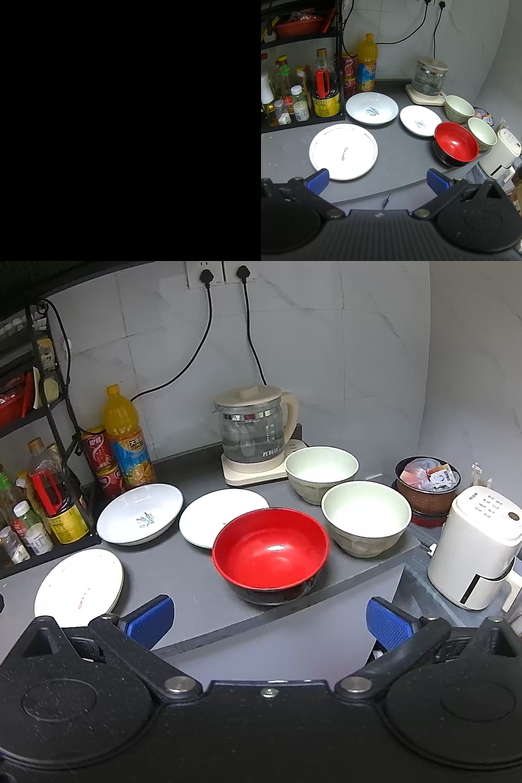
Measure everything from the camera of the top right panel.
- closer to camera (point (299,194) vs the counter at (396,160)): point (299,194)
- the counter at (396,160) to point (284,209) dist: 16.0 in
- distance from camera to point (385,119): 21.8 in
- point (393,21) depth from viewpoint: 20.4 in
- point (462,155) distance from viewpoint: 18.6 in
